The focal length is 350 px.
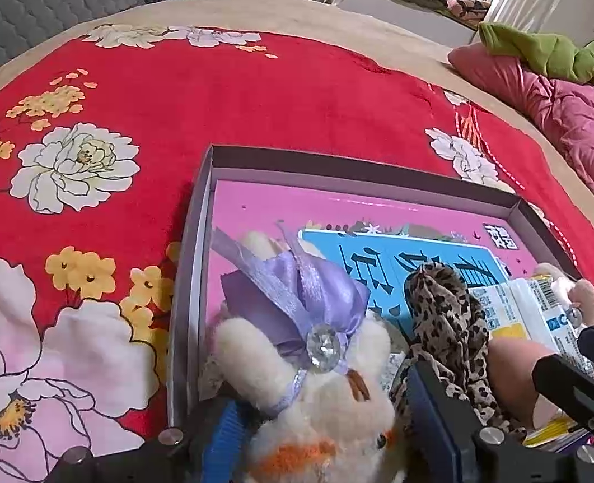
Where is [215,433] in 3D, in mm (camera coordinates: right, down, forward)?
(-22, 48, 76)

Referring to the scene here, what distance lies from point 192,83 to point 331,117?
0.159 m

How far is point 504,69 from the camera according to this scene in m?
0.795

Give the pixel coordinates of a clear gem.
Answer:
(324, 347)

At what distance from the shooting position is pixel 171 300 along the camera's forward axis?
16.5cm

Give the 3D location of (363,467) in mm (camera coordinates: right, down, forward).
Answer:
(19, 67, 85)

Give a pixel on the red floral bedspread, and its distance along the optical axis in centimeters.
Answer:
(226, 101), 32.9 centimeters

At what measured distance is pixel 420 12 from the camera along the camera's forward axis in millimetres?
2223

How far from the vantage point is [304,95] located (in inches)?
14.90

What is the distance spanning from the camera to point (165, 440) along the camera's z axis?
7.1 centimetres

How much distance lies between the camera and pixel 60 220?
17.5cm

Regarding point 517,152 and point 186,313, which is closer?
point 186,313

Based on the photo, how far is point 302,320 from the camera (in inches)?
4.00

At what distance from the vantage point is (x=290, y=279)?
0.360ft

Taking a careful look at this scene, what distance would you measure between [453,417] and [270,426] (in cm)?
5.1

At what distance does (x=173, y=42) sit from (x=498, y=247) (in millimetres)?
501

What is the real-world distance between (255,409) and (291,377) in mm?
15

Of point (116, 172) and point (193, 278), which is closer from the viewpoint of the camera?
point (193, 278)

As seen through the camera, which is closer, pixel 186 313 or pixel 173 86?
pixel 186 313
